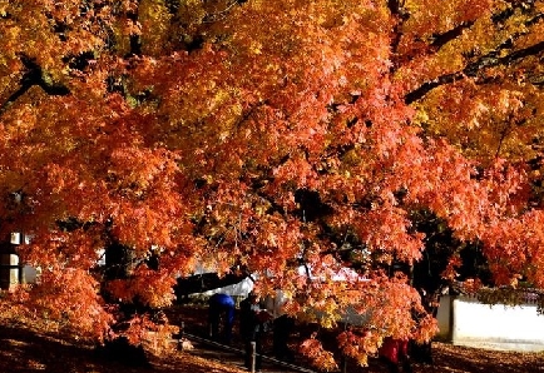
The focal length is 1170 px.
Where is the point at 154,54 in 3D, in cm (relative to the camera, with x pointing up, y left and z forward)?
(248, 220, 2204)

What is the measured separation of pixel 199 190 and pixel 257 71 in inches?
92.8

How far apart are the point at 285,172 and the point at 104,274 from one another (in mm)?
5163

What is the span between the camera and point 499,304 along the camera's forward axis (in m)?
37.4

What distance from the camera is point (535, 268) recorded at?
21031 millimetres

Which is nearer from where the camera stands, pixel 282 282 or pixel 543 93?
pixel 282 282

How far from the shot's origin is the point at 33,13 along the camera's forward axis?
1974cm

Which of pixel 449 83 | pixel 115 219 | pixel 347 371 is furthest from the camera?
pixel 347 371

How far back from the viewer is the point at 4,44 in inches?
794

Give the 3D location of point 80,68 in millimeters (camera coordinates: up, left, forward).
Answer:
(2179, 3519, 21660)

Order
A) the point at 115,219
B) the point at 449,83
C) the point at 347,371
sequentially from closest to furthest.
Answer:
the point at 115,219, the point at 449,83, the point at 347,371

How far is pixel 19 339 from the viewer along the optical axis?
79.8 ft

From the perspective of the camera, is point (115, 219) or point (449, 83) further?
point (449, 83)

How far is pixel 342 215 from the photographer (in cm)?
1928

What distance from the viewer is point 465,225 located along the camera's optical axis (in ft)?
63.0

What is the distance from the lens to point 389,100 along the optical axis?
19.5m

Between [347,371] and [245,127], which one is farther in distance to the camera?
[347,371]

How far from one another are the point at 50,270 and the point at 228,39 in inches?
198

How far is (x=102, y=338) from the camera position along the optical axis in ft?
62.9

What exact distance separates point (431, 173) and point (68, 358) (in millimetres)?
8712

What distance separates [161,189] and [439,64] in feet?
22.5

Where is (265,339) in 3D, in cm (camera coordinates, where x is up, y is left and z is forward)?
(-411, 18, 3113)

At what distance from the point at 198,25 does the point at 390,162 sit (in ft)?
16.7
